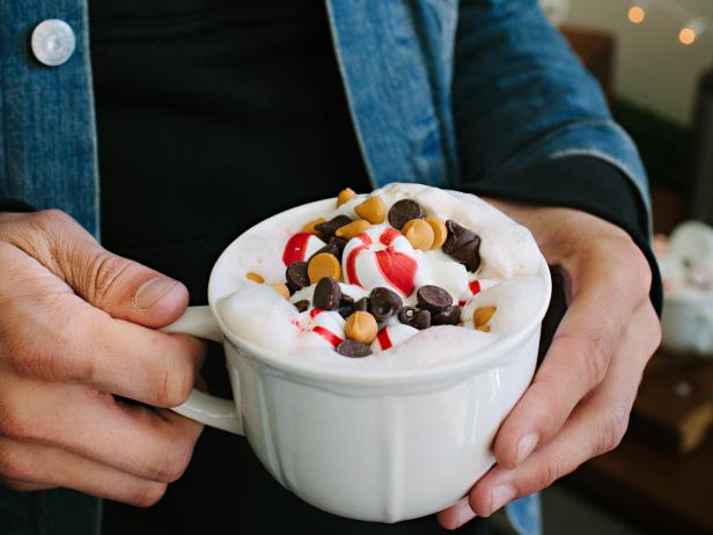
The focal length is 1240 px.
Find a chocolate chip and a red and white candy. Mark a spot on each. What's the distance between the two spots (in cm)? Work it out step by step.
Chocolate chip: at (462, 246), depth ≈ 41.2 cm
Red and white candy: at (381, 261), depth ≈ 40.2 cm
Offset across the image ≈ 2.8 cm
Depth offset = 41.2 - 40.2 = 1.0 cm
Total distance = √(offset across the image² + depth offset²) = √(2.8² + 1.0²) = 3.0 cm
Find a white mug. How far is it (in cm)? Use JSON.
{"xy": [361, 408], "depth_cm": 37.0}
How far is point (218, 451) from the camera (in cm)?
56.0
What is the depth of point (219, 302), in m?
0.39
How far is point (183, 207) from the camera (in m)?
0.55
